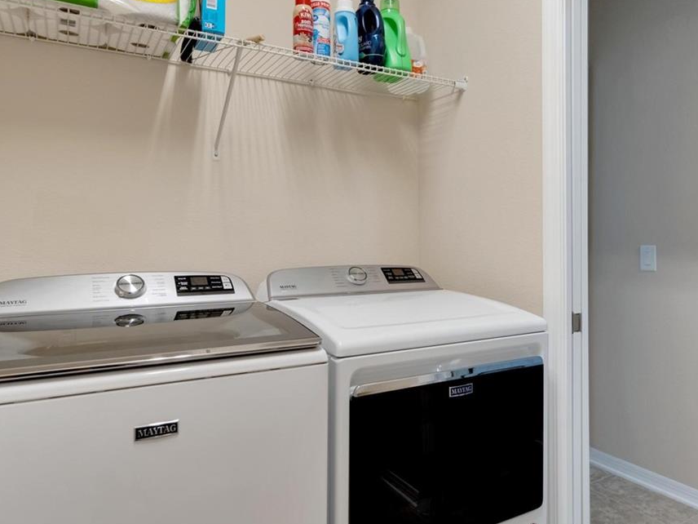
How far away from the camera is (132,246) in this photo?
1.76m

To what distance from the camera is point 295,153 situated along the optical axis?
1.99 meters

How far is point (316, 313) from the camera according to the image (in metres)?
1.53

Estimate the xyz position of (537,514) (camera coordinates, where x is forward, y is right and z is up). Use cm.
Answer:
(157, 54, -70)

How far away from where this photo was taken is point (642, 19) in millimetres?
2501

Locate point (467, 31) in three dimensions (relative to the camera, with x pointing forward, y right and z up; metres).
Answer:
(1.94, 0.44, 0.85)

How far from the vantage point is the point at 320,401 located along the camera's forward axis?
4.07ft

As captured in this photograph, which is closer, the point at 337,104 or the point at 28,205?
the point at 28,205

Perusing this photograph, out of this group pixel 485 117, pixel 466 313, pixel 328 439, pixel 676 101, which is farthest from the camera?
pixel 676 101

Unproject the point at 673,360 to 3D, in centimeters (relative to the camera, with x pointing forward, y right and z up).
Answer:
(244, 150, -45)

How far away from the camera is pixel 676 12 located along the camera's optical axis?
234 centimetres

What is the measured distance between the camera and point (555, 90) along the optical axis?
1.57 metres

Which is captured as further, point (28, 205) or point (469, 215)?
point (469, 215)

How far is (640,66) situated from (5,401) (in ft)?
9.11

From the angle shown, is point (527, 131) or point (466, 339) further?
point (527, 131)

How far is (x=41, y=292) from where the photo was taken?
1495 mm

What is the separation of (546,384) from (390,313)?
21.0 inches

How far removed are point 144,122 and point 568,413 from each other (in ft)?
5.16

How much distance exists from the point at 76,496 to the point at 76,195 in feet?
3.07

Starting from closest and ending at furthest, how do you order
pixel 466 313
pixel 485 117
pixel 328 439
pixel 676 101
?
1. pixel 328 439
2. pixel 466 313
3. pixel 485 117
4. pixel 676 101

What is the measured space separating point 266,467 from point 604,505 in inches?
75.8

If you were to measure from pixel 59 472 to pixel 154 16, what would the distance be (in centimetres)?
100

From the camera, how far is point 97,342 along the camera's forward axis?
1175 millimetres
